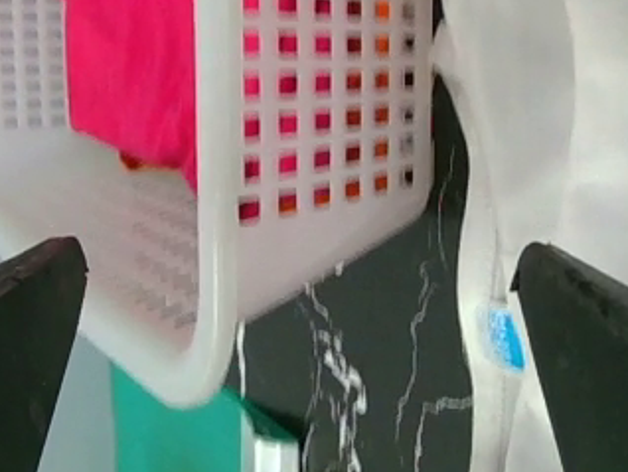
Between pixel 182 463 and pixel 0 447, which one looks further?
pixel 182 463

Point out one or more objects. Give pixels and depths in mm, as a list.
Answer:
- blue neck label (506, 336): 236 mm

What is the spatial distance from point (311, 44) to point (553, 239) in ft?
0.278

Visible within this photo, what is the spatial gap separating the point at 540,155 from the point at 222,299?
3.79 inches

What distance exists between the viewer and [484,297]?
0.239 metres

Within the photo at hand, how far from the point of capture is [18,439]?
12.3cm

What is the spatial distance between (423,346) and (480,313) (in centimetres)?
4.8

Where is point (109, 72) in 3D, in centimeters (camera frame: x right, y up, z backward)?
(-10.6, 8.5, -39.3)

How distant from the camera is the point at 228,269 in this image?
0.185 metres

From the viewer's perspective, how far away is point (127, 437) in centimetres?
56.3

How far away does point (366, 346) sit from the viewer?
1.031ft

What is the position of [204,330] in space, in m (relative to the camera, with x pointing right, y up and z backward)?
(-0.027, -0.023, -0.190)

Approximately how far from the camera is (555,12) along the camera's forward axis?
0.642 ft

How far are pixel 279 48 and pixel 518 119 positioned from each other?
7.0 cm

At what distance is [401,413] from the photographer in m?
0.301

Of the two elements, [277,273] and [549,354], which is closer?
[549,354]

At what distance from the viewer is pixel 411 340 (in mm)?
289

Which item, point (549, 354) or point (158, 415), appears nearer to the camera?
point (549, 354)
